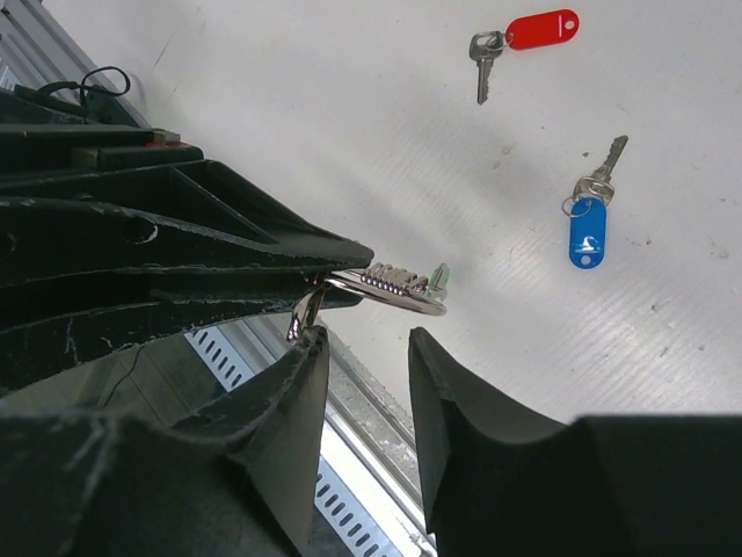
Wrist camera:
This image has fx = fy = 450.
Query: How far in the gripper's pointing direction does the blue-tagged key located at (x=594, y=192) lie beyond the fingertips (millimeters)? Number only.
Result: 162
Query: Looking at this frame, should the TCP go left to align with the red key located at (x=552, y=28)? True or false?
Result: False
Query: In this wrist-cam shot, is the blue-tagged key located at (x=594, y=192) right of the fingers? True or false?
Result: True
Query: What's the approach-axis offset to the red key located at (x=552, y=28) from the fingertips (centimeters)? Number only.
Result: 26
